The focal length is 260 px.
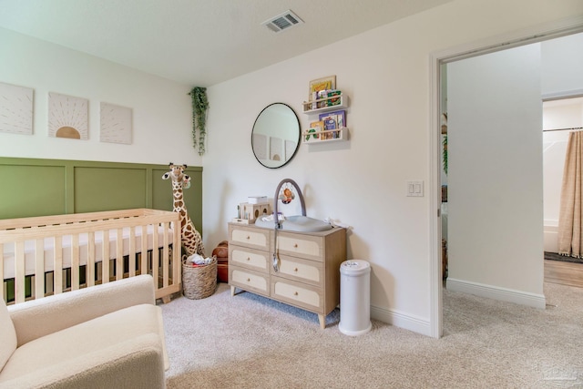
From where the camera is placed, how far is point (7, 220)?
6.84 feet

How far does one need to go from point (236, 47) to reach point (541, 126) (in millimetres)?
2895

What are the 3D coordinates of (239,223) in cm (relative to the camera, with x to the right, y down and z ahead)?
(-51, 28, 249)

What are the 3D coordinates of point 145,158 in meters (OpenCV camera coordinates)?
(-1.70, -0.42, 2.99)

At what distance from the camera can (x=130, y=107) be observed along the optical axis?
2846 mm

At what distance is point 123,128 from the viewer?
2797mm

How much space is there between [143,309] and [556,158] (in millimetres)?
5861

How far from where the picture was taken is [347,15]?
193 centimetres

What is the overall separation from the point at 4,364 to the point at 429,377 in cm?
198

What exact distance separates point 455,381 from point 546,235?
403 cm

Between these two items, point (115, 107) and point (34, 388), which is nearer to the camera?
point (34, 388)

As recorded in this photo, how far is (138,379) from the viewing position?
833mm

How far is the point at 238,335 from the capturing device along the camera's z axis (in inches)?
74.9

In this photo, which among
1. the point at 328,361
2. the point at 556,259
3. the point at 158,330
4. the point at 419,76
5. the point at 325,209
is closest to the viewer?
the point at 158,330

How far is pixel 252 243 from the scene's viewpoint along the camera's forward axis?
238 centimetres

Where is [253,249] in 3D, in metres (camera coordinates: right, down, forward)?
(-0.35, 0.51, 2.38)

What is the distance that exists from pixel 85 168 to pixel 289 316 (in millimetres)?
2439

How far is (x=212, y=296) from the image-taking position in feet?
8.46

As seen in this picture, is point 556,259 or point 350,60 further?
point 556,259

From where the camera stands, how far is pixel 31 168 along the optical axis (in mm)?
2260

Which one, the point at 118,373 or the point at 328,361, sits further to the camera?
the point at 328,361

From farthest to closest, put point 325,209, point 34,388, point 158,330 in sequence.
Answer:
point 325,209, point 158,330, point 34,388

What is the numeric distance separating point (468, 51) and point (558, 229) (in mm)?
3878
